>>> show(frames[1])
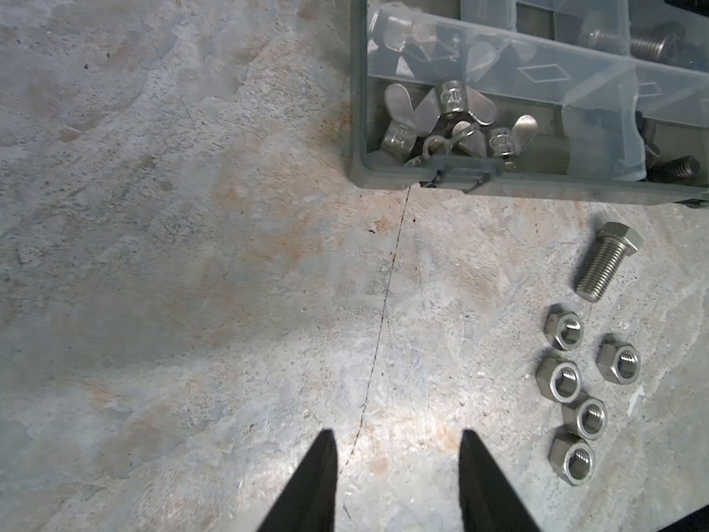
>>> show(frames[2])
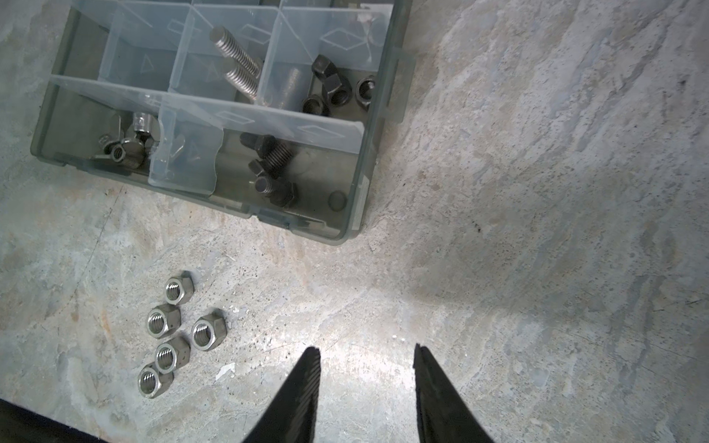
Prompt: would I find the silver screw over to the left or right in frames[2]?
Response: left

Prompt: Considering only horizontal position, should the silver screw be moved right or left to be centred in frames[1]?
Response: left

